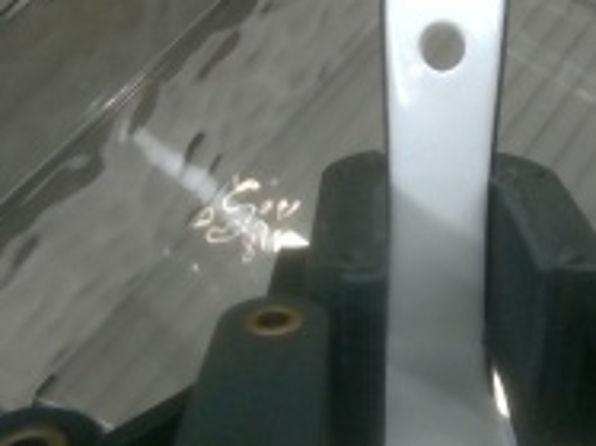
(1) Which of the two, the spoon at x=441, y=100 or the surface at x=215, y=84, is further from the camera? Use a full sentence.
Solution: Between the spoon at x=441, y=100 and the surface at x=215, y=84, the more distant from the lens is the surface at x=215, y=84.
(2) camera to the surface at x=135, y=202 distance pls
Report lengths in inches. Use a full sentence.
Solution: The distance between the camera and the surface at x=135, y=202 comes out to 8.4 inches.
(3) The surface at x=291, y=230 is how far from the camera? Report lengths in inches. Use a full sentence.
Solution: Along the camera's viewing axis, the surface at x=291, y=230 is 9.5 inches out.
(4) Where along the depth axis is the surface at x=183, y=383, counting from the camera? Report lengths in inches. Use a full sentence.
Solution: Relative to the camera, the surface at x=183, y=383 sits at a depth of 8.9 inches.
